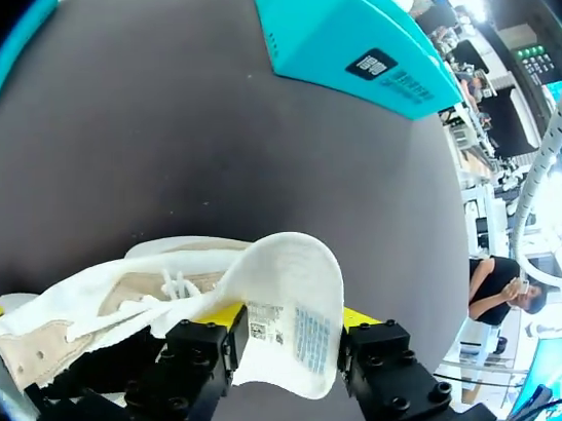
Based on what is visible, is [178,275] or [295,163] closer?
[178,275]

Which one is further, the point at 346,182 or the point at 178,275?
the point at 346,182

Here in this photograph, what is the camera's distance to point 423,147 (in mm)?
400

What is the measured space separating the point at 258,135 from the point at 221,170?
0.176ft

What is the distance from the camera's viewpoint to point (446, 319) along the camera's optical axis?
0.38 meters

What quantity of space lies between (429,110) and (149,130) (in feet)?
1.57

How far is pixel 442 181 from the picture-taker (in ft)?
1.42

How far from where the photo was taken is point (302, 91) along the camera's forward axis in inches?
9.47

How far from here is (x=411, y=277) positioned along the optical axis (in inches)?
11.62

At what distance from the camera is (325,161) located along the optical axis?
0.777ft

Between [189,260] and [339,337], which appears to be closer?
[339,337]

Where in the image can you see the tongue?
(296,291)

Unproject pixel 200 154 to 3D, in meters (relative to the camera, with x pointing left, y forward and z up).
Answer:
(0.068, 0.172, 0.048)

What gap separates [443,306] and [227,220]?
0.51 m

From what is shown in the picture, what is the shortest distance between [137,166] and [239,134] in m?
0.10

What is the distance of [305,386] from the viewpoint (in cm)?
9.2

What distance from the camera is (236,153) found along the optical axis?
0.617 feet

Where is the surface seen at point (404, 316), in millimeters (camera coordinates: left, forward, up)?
(-197, 275, -168)
